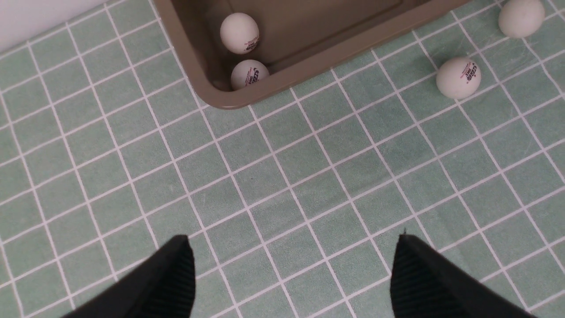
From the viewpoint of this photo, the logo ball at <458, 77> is 38.1 centimetres away.
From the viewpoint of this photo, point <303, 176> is 40.3 centimetres away.
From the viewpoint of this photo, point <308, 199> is 39.7 centimetres away.
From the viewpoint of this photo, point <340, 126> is 41.2 centimetres away.
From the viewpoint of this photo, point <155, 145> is 42.1 centimetres away.
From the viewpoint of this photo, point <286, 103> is 42.2 centimetres away.
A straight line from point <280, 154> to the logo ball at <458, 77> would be 18.7 centimetres long.
